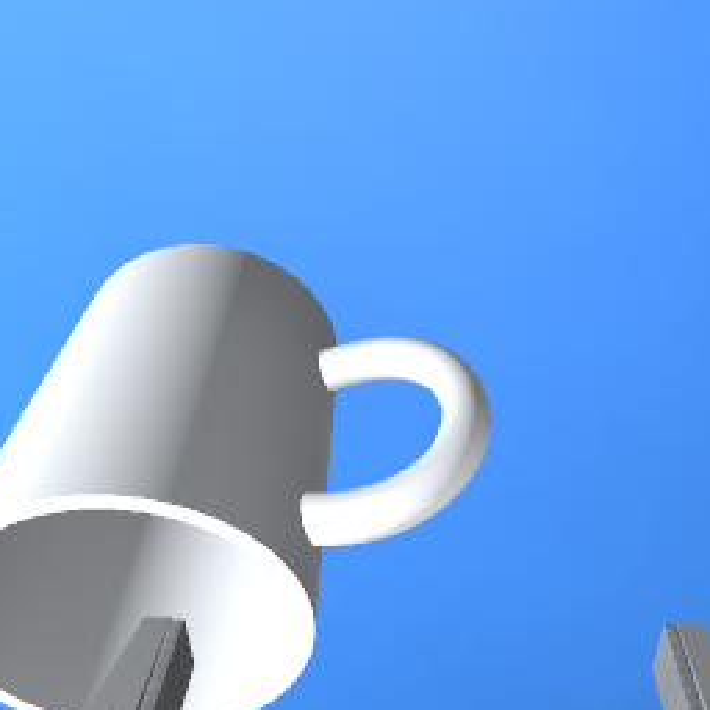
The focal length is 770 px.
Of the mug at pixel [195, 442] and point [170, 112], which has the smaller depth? The mug at pixel [195, 442].
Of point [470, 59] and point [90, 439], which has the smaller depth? Point [90, 439].
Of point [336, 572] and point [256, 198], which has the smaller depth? Point [256, 198].
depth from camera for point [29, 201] 18.6 centimetres.
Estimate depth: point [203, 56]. 16.5 centimetres.
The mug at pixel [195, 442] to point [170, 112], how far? 7.8 centimetres.
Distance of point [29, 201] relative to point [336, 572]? 14.7 centimetres.
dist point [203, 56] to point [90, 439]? 8.4 centimetres.
